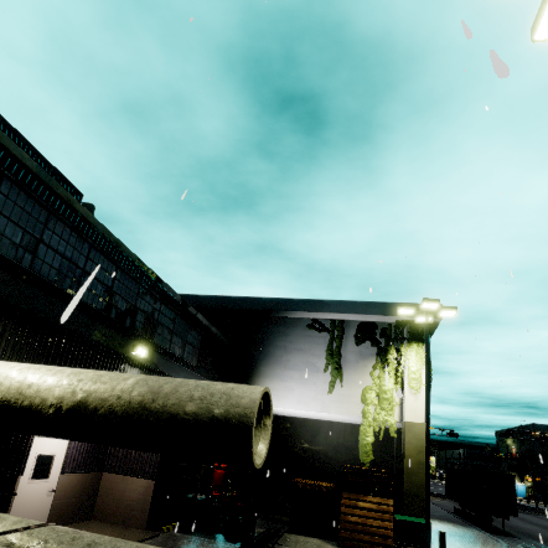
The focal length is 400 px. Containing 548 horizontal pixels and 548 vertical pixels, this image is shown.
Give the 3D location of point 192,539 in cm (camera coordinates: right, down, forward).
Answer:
(-261, 867, 1193)

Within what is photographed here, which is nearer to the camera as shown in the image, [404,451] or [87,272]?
[87,272]

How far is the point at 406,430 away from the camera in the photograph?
17.8 meters

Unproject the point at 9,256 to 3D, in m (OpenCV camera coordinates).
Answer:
(-5.12, -0.29, 7.62)

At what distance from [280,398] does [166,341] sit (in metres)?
8.59

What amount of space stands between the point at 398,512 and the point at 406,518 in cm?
521

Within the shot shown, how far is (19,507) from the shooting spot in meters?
9.71

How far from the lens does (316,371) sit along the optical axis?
2027 cm

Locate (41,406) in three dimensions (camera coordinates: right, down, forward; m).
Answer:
(-3.28, 1.90, 5.36)

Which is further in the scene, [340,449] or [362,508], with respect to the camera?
[340,449]

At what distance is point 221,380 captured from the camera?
1864 centimetres

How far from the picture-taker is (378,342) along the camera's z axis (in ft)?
66.4

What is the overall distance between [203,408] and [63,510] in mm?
9978

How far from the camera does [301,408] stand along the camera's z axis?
64.2 feet

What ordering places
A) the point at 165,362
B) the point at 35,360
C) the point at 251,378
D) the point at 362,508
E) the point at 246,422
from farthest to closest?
1. the point at 251,378
2. the point at 362,508
3. the point at 165,362
4. the point at 35,360
5. the point at 246,422

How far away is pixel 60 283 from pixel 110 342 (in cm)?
229

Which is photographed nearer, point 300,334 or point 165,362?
point 165,362

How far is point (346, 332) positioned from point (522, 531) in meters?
21.1

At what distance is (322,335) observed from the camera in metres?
21.1

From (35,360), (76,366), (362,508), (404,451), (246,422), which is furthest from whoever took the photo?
(404,451)

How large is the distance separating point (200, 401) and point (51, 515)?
9622 mm

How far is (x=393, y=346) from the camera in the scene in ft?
64.0

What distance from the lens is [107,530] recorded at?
37.4 ft
